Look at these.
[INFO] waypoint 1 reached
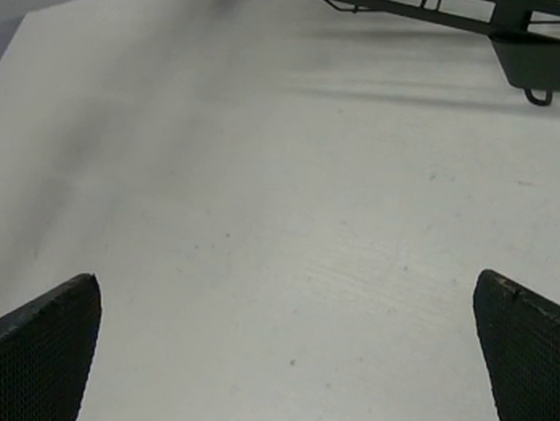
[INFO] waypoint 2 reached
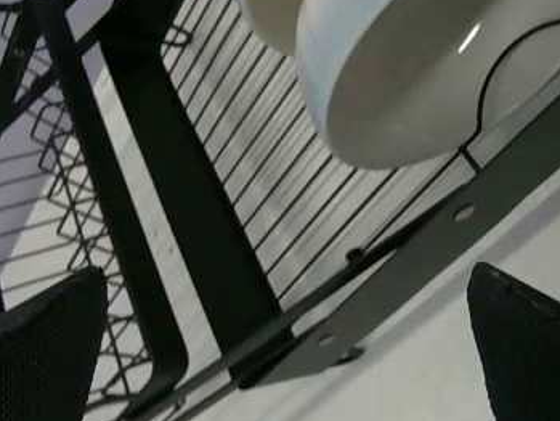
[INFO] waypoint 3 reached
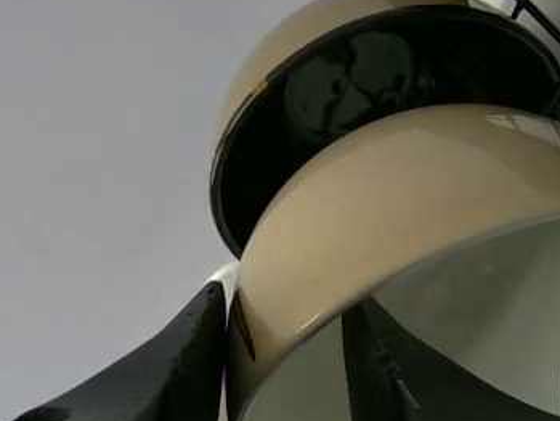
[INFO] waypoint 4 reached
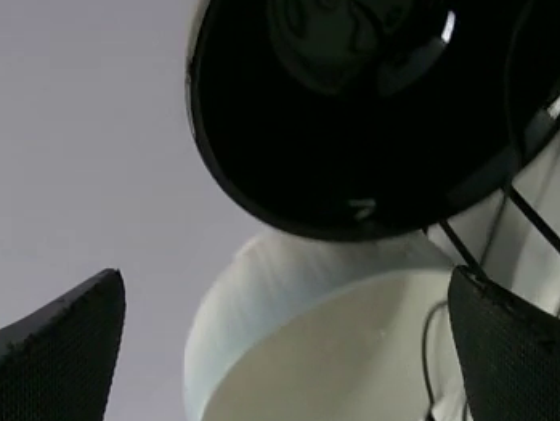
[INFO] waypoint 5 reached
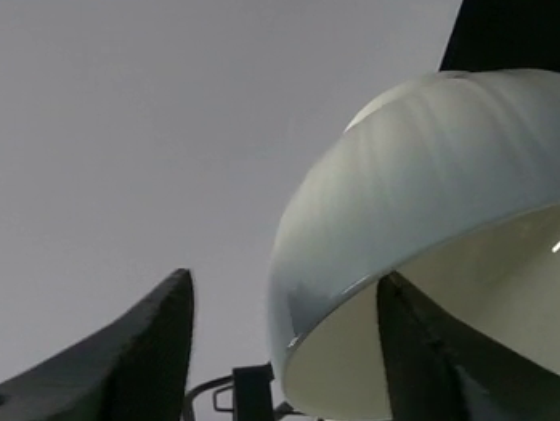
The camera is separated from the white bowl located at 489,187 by 11.4cm.
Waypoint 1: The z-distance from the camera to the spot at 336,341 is 42.5cm.
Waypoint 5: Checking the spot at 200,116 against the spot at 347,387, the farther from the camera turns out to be the spot at 200,116.
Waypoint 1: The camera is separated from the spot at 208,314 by 48.9cm.
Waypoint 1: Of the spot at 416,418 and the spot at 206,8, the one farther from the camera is the spot at 206,8.
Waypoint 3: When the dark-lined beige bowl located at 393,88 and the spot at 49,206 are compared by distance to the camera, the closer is the dark-lined beige bowl located at 393,88.
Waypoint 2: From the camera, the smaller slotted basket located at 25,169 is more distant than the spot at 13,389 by 58.5cm.
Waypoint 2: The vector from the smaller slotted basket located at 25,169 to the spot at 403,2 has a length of 58.8cm.
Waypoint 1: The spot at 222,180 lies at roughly 53.6cm from the camera.
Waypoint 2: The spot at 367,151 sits 24.8cm from the camera.
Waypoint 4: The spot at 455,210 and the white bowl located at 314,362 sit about 8.5cm from each other.
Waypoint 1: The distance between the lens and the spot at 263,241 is 48.8cm.
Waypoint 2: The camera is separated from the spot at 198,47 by 46.9cm.
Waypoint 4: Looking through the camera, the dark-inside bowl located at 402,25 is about 19.6cm away.
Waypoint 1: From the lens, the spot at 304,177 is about 49.3cm away.
